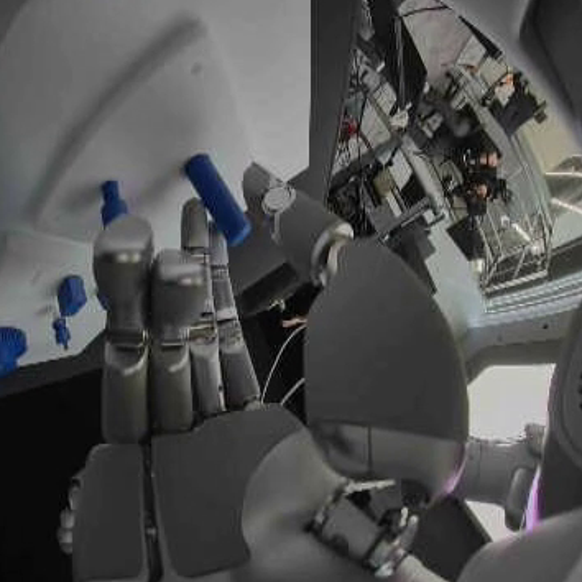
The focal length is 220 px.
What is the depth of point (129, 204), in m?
0.12
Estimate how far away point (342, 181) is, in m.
1.11
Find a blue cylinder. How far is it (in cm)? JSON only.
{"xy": [229, 217], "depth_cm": 11.2}
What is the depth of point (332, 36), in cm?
9.3
